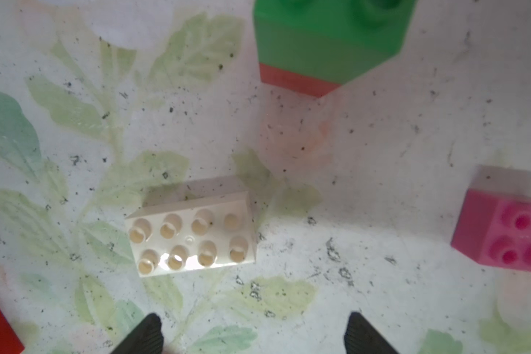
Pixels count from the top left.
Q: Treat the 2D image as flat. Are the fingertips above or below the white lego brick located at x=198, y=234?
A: below
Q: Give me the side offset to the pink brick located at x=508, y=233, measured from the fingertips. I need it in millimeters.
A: right: 119 millimeters
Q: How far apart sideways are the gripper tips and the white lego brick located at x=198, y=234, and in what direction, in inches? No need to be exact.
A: left: 1 inch
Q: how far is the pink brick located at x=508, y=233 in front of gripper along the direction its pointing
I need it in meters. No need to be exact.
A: 0.03 meters
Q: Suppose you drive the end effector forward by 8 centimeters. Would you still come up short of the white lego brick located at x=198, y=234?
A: no
